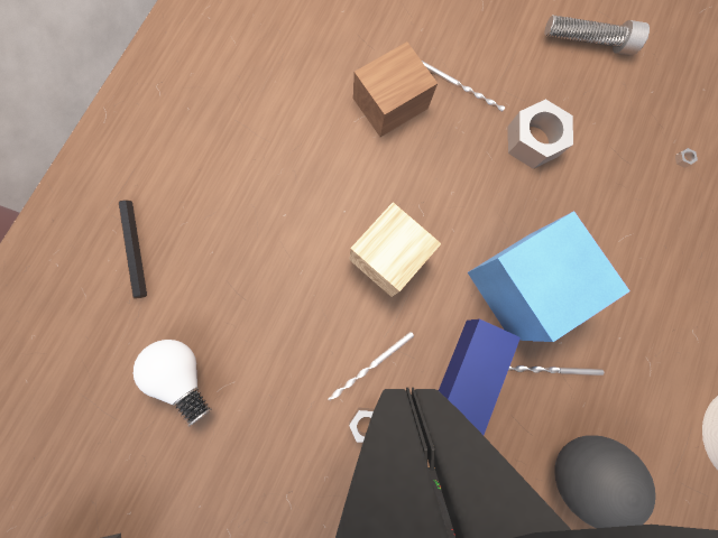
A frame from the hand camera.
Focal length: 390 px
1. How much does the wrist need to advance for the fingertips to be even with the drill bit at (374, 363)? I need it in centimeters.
The forward distance from the fingertips along the gripper's axis to the drill bit at (374, 363) is 10.7 centimeters.
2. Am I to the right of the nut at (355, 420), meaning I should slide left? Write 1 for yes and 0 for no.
1
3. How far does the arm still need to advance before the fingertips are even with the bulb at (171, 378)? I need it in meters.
Depth-wise, along the approach, the bulb at (171, 378) lies in front of the fingers by 0.078 meters.
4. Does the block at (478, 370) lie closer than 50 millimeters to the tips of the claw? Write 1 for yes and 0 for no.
0
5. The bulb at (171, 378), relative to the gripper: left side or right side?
The lateral correction needed for the bulb at (171, 378) is to the left.
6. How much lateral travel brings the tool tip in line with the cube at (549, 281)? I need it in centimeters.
The lateral move that lines the hand up with the cube at (549, 281) is 7.6 centimeters to the right.
